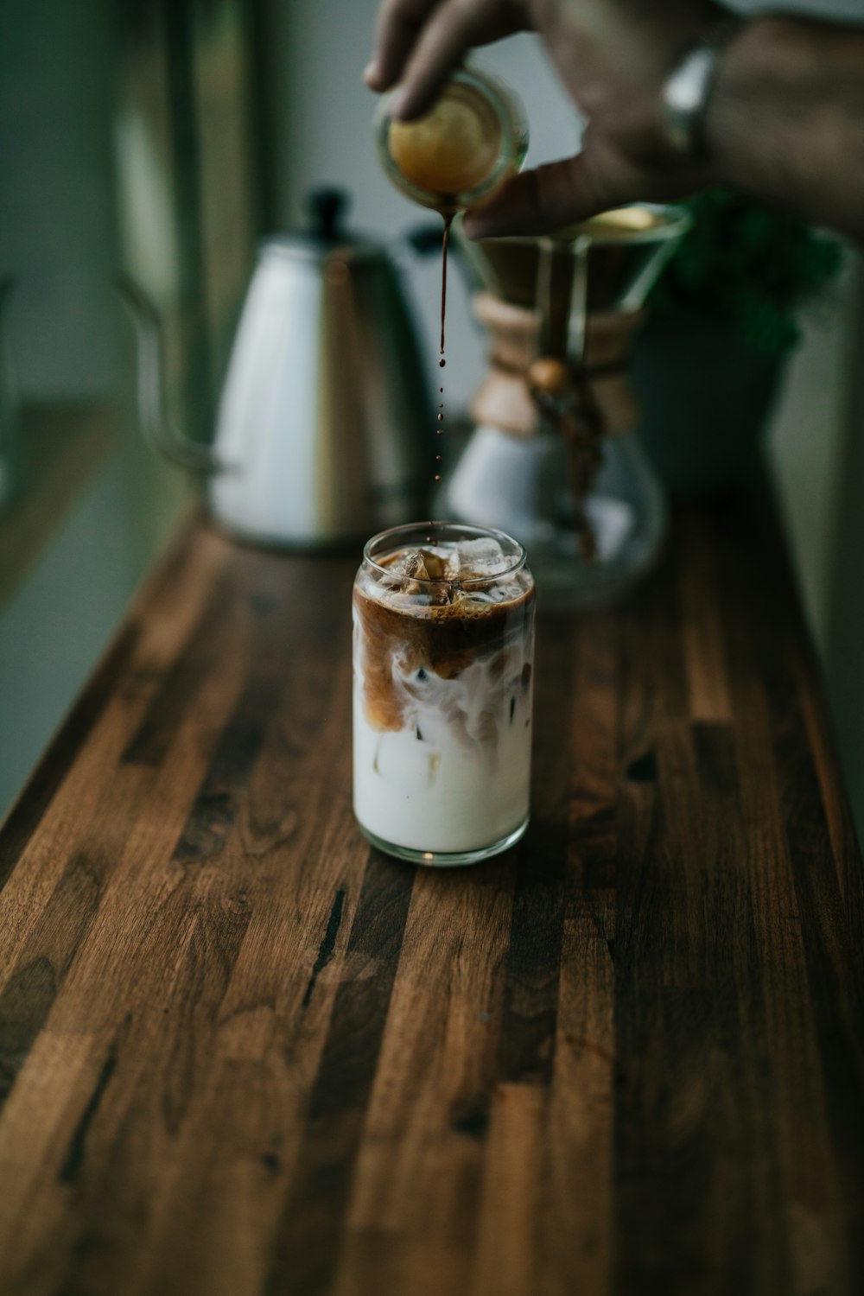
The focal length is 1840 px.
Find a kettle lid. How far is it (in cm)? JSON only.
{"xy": [324, 231], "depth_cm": 105.4}
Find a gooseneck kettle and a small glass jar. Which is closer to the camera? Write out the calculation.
Gooseneck kettle: at (308, 394), depth ≈ 104.6 cm
Small glass jar: at (441, 691), depth ≈ 79.2 cm
Depths: 79.2 < 104.6
Closer to the camera: small glass jar
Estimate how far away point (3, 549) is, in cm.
101.0
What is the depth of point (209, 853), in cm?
83.5
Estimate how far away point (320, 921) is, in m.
0.799
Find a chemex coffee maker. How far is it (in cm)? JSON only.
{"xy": [563, 402], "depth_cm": 99.3}
